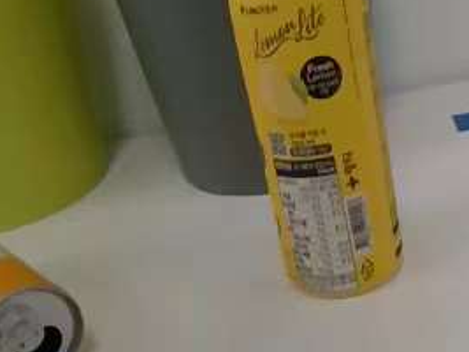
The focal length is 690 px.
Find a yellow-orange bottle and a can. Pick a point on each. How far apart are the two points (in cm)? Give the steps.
Yellow-orange bottle: at (299, 14), depth ~ 29.0 cm
Can: at (4, 319), depth ~ 31.3 cm
Offset in the image plane ~ 19.0 cm
Depth offset = 31.3 - 29.0 = 2.3 cm
Straight-line distance = sqrt(offset in the image plane**2 + depth offset**2) = sqrt(19.0**2 + 2.3**2) = 19.1 cm
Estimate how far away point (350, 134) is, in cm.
31.6
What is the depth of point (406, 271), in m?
0.37
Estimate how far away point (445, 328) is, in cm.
31.9
